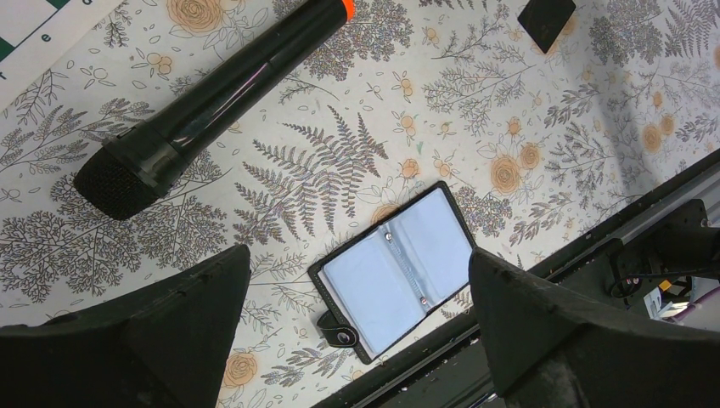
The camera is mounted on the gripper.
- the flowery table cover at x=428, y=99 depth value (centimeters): 35.5
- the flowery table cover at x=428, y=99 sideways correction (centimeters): right 6.7
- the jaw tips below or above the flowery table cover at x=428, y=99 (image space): below
